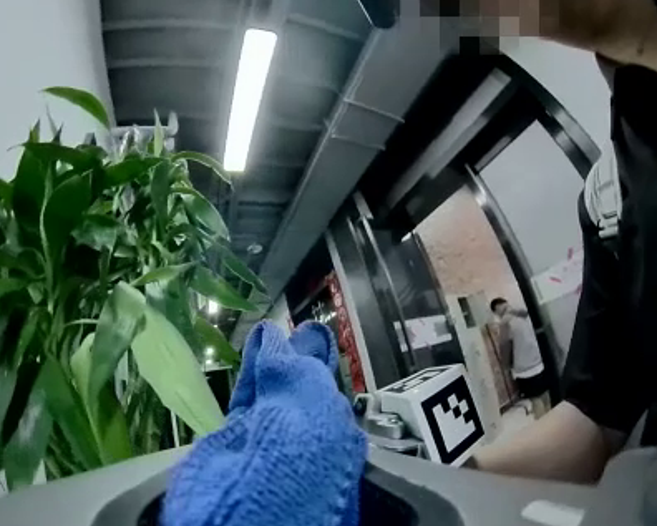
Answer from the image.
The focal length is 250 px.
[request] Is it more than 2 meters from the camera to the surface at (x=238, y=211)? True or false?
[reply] true
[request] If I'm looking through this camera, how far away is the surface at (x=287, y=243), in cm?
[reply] 339.9 centimeters
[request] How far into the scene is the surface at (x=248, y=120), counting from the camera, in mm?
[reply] 1812 millimeters
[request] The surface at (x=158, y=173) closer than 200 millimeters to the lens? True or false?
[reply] false
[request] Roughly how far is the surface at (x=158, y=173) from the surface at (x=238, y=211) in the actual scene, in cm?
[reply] 280.1 centimeters
